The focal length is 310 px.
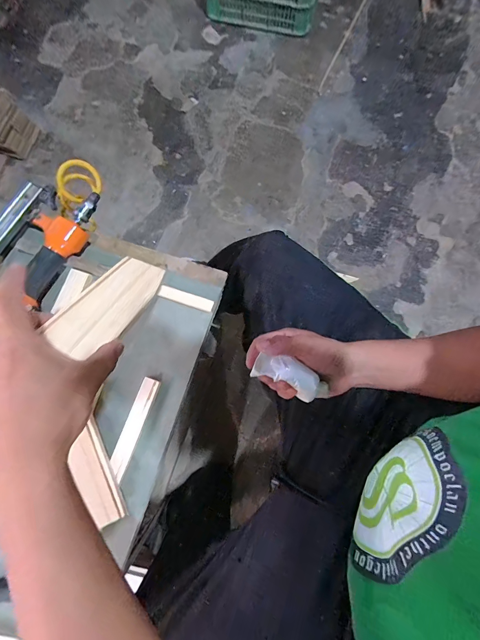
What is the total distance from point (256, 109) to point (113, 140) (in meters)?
0.537

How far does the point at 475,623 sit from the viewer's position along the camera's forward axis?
0.623 feet

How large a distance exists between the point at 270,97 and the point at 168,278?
1.042 m

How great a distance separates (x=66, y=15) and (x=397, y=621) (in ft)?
6.596

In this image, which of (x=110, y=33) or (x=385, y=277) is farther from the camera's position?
(x=110, y=33)

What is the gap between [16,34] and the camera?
4.023 feet

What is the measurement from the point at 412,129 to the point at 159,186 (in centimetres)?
91.5

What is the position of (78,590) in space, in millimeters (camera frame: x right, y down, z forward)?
(-110, 184, 209)

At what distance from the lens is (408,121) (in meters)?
1.097

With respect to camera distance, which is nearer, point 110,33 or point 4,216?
point 4,216

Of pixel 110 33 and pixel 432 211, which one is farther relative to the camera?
pixel 110 33

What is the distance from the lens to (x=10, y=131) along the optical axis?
1034mm

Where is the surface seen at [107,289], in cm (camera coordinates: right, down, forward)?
(-16.2, -3.7, 37.6)

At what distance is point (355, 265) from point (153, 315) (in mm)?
749

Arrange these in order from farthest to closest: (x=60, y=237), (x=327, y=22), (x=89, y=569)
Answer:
(x=327, y=22) > (x=60, y=237) > (x=89, y=569)

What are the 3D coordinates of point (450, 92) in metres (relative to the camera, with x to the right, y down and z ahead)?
(0.736, -0.796, 1.079)

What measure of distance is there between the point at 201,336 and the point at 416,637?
0.383m

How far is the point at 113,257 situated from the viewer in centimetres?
50.6

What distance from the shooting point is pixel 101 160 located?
110.6cm

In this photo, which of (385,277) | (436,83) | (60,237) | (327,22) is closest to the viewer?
(60,237)

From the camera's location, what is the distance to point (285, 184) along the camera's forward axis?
104.7 cm

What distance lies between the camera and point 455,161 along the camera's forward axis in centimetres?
104.8

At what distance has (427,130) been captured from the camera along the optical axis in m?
1.083
